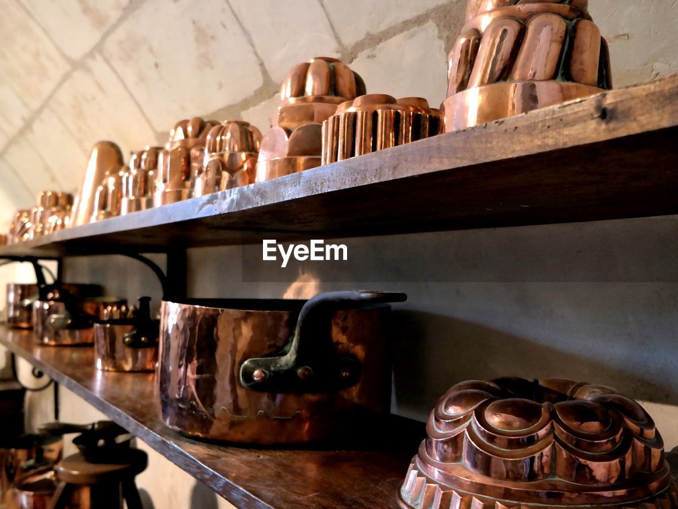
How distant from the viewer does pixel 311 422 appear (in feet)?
2.02

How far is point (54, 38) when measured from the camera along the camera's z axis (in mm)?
1769

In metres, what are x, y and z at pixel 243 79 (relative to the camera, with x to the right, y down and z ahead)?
(-0.20, -0.36, 1.20)

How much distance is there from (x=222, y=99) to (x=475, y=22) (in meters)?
0.95

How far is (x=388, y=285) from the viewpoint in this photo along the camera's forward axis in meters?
0.83

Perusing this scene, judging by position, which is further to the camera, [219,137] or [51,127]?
[51,127]

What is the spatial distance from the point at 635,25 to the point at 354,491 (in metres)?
0.52

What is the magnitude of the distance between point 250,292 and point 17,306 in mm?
1394

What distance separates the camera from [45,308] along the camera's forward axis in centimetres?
165

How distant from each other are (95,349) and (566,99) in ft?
3.65

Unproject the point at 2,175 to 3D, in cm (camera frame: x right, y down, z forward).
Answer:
(-195, -46, 343)

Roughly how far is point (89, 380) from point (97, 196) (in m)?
0.42

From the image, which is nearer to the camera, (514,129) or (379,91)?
(514,129)

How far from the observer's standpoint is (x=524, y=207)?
506mm

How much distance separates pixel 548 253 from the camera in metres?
0.61

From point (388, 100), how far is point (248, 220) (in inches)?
10.5

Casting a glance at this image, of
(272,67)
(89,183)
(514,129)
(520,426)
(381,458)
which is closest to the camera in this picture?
(514,129)

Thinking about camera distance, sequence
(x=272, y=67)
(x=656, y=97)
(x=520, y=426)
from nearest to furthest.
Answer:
(x=656, y=97)
(x=520, y=426)
(x=272, y=67)

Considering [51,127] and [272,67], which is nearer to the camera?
[272,67]

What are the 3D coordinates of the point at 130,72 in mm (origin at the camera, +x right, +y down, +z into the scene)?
(-556, -486, 1555)

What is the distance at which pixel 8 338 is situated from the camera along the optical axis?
1808 mm

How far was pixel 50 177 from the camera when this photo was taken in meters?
2.69

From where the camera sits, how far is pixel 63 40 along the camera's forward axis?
1.73 metres
